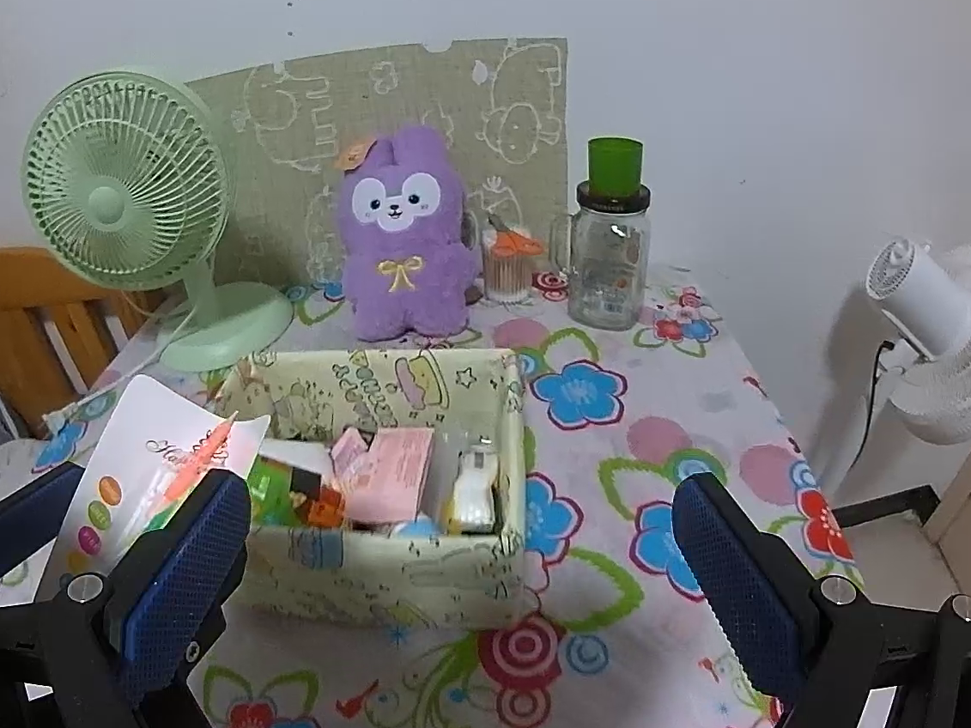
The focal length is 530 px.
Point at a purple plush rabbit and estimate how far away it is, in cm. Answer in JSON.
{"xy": [409, 269], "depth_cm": 51.9}
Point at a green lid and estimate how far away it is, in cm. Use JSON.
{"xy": [615, 160], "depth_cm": 45.4}
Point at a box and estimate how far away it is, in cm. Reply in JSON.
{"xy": [314, 574], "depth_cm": 24.3}
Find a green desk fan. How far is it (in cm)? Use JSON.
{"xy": [123, 167], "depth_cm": 36.3}
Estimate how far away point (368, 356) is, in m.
0.359
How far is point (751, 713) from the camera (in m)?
0.203
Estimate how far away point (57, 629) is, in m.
0.053
